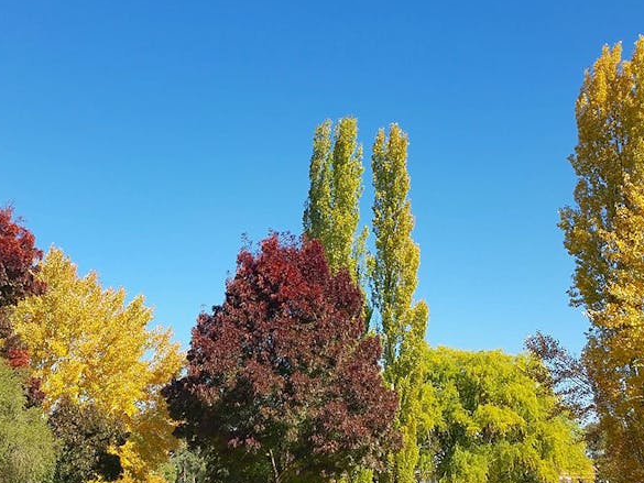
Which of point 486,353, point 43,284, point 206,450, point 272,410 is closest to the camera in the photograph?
point 272,410

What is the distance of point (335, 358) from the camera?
23588 mm

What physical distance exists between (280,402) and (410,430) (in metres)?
11.7

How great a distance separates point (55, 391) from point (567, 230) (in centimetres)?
2505

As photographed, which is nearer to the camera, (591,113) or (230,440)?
(230,440)

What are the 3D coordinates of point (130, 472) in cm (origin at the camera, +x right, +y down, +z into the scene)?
(-1032, 1246, 3638)

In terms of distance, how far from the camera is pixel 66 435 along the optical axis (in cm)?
3079

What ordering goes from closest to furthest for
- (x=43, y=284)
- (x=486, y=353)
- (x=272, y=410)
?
(x=272, y=410) < (x=43, y=284) < (x=486, y=353)

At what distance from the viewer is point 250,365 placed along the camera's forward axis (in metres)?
21.9

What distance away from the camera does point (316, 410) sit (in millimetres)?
22144

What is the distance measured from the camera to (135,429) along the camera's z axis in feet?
122

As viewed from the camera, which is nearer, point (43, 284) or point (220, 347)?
point (220, 347)

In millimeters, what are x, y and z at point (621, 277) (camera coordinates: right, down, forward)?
(8927, 1097, 20957)

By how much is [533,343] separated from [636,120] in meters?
9.84

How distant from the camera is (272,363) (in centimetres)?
2292

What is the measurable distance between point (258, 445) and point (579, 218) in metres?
14.6

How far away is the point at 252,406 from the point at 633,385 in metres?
11.4

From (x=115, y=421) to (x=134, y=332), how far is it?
21.0 feet

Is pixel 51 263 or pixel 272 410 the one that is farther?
pixel 51 263

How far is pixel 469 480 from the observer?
3875 centimetres

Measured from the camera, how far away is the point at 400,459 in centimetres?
3139

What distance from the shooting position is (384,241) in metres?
35.1

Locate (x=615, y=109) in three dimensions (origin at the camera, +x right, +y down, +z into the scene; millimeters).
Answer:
(11116, -4985, 26835)
